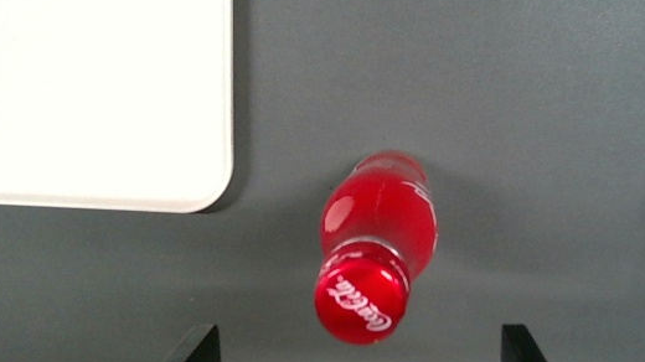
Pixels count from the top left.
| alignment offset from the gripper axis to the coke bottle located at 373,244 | Right: 0.6 centimetres, up: 3.1 centimetres |
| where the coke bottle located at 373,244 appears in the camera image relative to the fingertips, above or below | Above |
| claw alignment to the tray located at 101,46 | Left: 17.8 centimetres, up: 11.4 centimetres |
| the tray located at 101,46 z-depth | 31.1 centimetres |
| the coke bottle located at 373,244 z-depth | 14.7 centimetres |
